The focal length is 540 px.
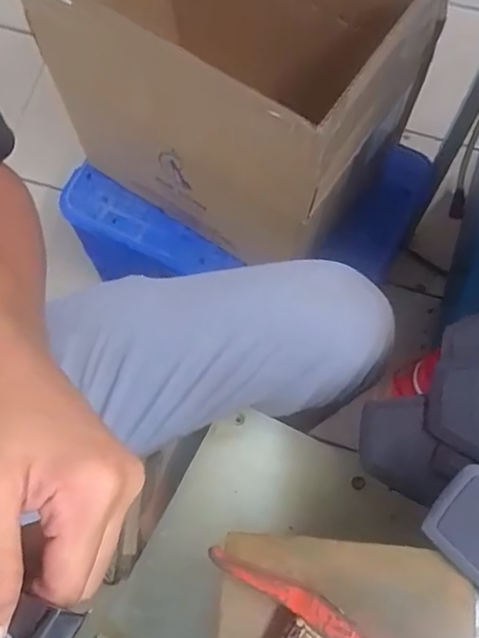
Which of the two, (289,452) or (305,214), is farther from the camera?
(305,214)

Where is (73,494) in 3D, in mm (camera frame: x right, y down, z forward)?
(-59, 65, 185)

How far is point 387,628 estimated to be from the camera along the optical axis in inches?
11.46

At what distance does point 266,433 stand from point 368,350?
0.121m

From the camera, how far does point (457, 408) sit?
359mm

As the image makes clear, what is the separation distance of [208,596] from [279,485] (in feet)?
0.385

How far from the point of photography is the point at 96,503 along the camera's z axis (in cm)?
18.7

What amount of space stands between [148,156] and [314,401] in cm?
56.5

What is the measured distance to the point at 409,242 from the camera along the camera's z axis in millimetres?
1269

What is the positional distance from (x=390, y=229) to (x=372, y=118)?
1.369 feet

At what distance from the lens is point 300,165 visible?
0.674m

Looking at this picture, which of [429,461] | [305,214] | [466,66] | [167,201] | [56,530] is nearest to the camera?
[56,530]

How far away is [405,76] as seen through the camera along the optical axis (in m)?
0.796

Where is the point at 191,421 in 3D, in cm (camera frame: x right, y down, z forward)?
(-4.2, 9.6, 46.6)

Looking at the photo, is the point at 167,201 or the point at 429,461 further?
the point at 167,201

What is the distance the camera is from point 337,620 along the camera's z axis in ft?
0.889

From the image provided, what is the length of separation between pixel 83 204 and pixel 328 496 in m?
0.752

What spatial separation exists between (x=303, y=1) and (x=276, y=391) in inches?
26.92

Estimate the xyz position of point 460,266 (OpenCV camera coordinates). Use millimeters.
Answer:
(483, -95, 1226)

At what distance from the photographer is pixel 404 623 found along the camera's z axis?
29.4 centimetres

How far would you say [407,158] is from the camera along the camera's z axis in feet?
3.443

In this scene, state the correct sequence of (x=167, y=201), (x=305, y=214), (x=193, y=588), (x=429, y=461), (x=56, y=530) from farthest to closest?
1. (x=167, y=201)
2. (x=305, y=214)
3. (x=193, y=588)
4. (x=429, y=461)
5. (x=56, y=530)
